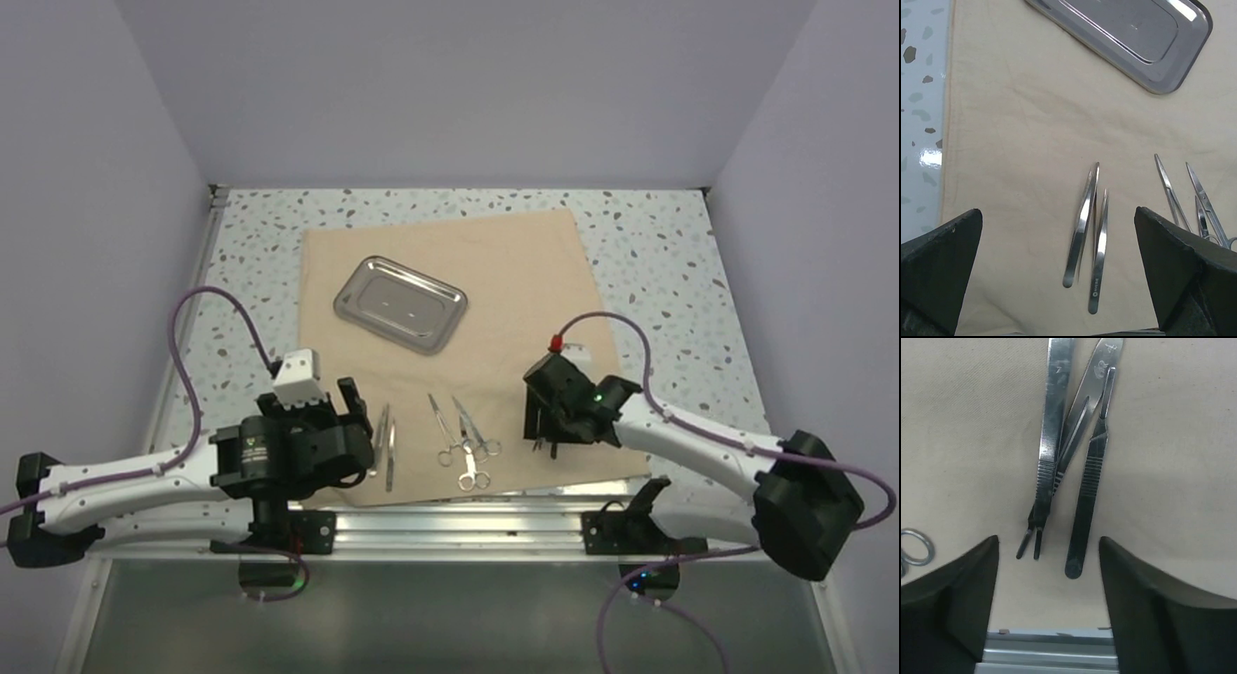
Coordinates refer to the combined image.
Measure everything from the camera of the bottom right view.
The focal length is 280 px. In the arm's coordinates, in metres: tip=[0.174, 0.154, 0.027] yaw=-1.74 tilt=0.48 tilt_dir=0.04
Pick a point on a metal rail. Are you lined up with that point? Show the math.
Metal rail: at (1046, 646)
Where the gripper would land: (1052, 528)
Gap right in the image ≈ -0.006 m
Gap up in the image ≈ -0.108 m
Image right, in the arm's axes = (cos(yaw), sin(yaw)) = (cos(-1.74), sin(-1.74)) = (-0.168, -0.986)
Image up, in the arm's axes = (-sin(yaw), cos(yaw)) = (0.986, -0.168)
Move = gap right * image right + gap up * image up = -0.006 * (-0.168, -0.986) + (-0.108) * (0.986, -0.168) = (-0.105, 0.024) m
Target = tip + move = (0.174, 0.154) + (-0.105, 0.024) = (0.069, 0.178) m
Distance to move = sqrt((-0.105)^2 + 0.024^2) = 0.108 m
Lined up (within 0.02 m)? 0.108 >= 0.02, so no
